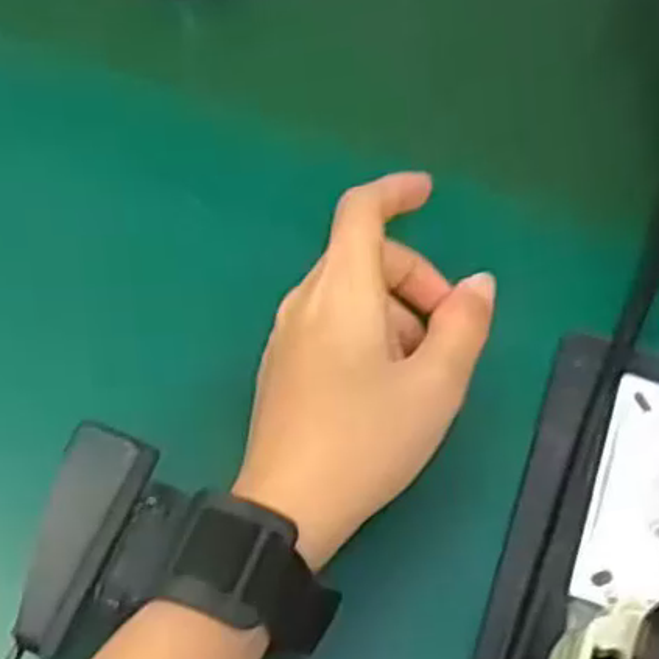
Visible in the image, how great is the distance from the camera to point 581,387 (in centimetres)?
35.3

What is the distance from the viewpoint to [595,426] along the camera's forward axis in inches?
13.50

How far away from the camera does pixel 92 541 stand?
10.56 inches

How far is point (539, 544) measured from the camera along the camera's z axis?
1.054 feet

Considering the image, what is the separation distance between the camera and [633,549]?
31.9cm

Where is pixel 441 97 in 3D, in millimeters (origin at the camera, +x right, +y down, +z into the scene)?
(57, -118, 509)

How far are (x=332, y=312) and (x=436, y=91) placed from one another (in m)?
0.254

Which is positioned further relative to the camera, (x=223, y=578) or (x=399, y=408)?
(x=399, y=408)

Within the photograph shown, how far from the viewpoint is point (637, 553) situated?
318mm

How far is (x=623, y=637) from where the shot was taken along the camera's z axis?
24.5 cm

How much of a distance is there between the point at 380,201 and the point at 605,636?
15.4 cm

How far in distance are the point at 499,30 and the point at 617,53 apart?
0.200 feet

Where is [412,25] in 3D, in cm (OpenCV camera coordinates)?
(4.1, -15.4, 51.0)

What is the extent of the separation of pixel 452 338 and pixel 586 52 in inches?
9.54

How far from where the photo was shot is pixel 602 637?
24.6 cm

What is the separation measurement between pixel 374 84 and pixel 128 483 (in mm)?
308

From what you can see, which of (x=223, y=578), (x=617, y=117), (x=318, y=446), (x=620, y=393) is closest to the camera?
(x=223, y=578)

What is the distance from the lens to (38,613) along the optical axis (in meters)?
0.261

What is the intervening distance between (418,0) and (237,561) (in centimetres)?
35.2

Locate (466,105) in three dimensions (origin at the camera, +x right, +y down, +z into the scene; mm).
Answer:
(69, -113, 504)

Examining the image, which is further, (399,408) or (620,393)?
(620,393)

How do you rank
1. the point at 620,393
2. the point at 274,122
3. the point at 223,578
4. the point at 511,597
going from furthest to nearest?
the point at 274,122
the point at 620,393
the point at 511,597
the point at 223,578

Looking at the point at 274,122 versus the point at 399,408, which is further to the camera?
the point at 274,122
